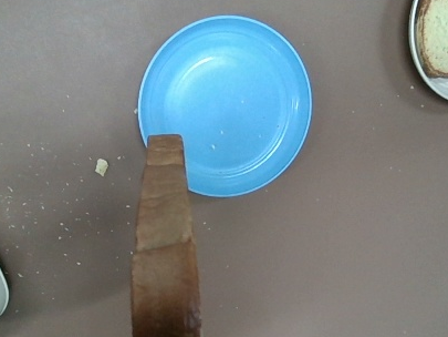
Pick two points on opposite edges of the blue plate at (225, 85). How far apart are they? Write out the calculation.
Real span: about 19.9 cm
Edge pixels: (166, 41), (288, 165)
Apparent span = sqrt((288 - 166)^2 + (165 - 41)^2) = 174 px
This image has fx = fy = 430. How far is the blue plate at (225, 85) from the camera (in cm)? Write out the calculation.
Distance = focal length * real span / apparent span = 430 * 19.9 / 174 = 49.2 cm
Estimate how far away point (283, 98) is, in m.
0.498
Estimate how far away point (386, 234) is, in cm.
59.1
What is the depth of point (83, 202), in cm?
50.3
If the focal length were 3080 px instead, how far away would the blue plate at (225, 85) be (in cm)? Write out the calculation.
Distance = focal length * real span / apparent span = 3080 * 19.9 / 174 = 352.3 cm
